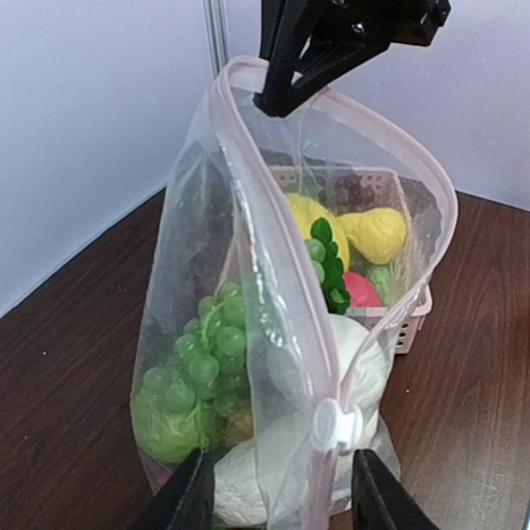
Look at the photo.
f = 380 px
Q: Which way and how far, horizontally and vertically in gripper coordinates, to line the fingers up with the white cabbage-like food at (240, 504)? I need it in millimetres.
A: Left: 25 mm, then down: 124 mm.
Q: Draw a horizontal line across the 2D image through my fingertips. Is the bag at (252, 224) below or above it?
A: Above.
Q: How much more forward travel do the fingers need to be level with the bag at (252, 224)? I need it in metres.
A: ~0.049 m.
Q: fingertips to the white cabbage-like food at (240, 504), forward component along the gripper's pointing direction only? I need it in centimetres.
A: ~6.0 cm.
